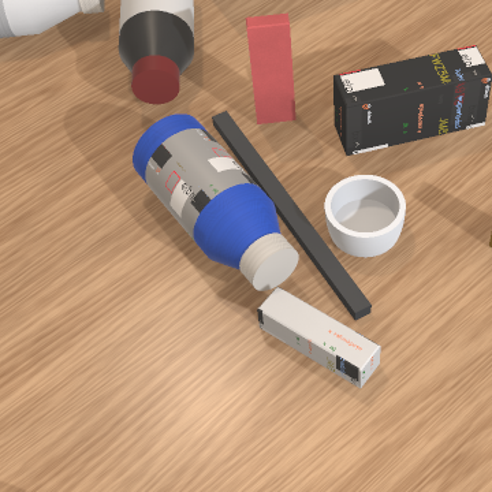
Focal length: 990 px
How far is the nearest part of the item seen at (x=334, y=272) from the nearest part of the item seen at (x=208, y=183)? approximately 1 centimeter
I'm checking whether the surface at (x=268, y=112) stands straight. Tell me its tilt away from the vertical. approximately 0°
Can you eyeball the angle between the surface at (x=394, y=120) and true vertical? approximately 0°
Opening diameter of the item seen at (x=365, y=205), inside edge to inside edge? approximately 4 centimeters
